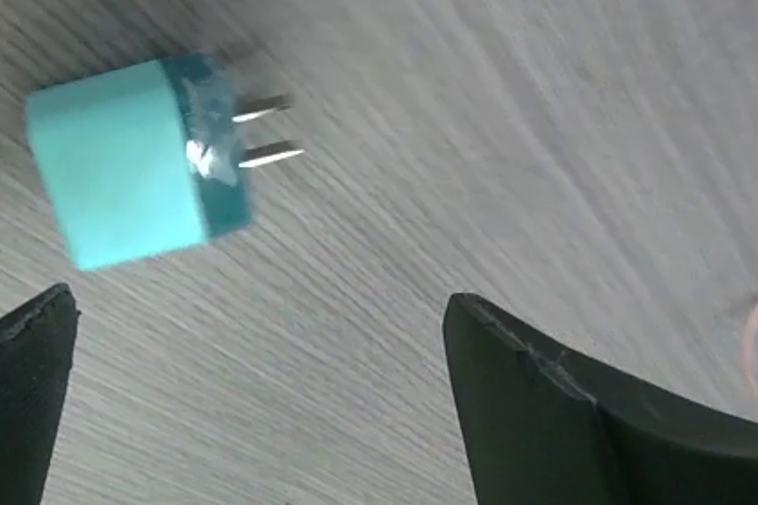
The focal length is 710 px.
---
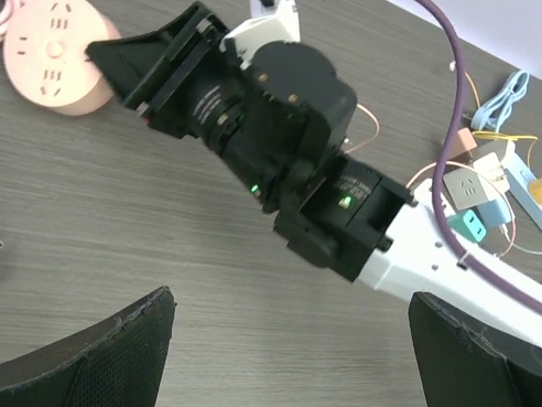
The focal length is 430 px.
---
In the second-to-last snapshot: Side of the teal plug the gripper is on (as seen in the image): right
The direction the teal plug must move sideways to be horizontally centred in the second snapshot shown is left.
